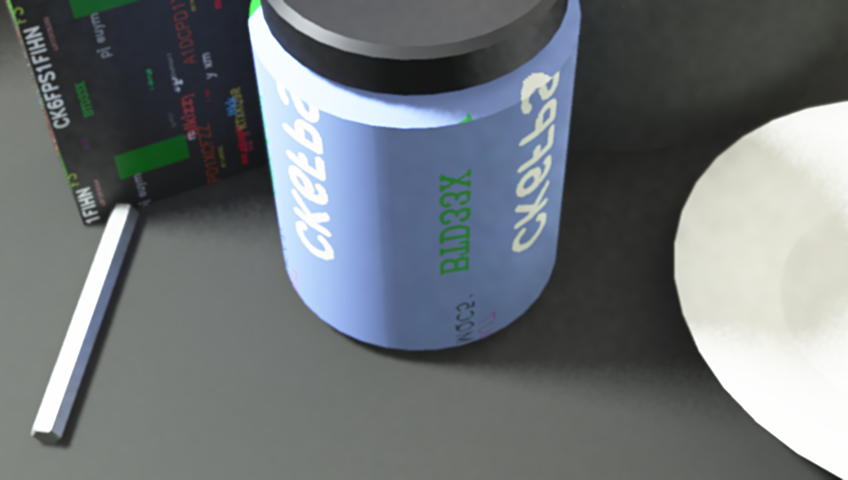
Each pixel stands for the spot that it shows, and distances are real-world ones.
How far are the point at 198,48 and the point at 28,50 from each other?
48 mm

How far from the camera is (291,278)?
1.250 feet

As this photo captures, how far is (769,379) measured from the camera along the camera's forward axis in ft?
1.150

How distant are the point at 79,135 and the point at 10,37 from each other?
104 millimetres

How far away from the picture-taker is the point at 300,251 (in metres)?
0.357

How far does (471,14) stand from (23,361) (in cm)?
17.1

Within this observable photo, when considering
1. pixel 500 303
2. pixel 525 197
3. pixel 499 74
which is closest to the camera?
pixel 499 74

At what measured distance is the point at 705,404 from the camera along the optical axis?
36.1 centimetres

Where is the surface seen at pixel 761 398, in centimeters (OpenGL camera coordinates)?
(8.9, -4.2, -34.4)

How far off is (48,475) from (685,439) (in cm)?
17.2

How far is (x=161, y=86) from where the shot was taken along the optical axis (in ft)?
1.236

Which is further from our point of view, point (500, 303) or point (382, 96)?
point (500, 303)

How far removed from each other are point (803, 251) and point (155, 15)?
0.657 feet

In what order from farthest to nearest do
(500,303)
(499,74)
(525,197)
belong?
(500,303) → (525,197) → (499,74)

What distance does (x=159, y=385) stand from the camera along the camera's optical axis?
0.367m

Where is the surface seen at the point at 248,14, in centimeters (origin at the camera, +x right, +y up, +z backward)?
(-5.0, 6.4, -37.1)

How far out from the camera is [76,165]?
0.385 meters

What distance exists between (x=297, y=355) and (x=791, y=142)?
16.6 centimetres

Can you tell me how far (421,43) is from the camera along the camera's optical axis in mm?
286

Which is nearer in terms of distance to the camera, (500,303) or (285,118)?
(285,118)

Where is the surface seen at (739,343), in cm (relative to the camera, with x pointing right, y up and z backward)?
(8.6, -2.8, -35.8)

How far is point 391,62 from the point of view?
0.287m
